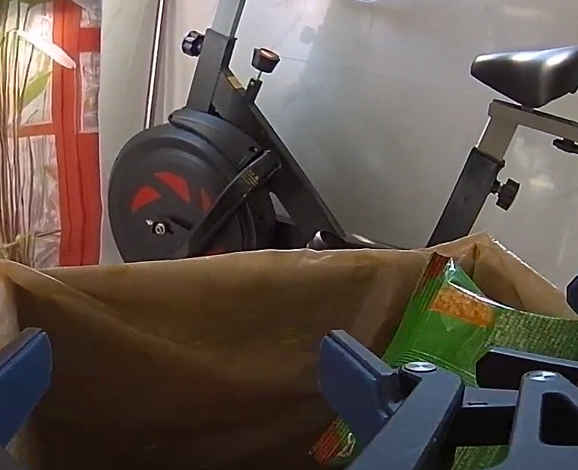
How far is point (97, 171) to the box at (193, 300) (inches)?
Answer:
Roughly 30.5 inches
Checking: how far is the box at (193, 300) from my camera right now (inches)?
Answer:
Roughly 11.8 inches
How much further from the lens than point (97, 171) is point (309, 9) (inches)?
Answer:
Roughly 11.3 inches
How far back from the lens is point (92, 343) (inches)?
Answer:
Roughly 11.1 inches
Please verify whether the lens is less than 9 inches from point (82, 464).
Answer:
No
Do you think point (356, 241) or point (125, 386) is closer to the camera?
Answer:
Point (125, 386)
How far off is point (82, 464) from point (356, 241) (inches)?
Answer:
Roughly 34.7 inches
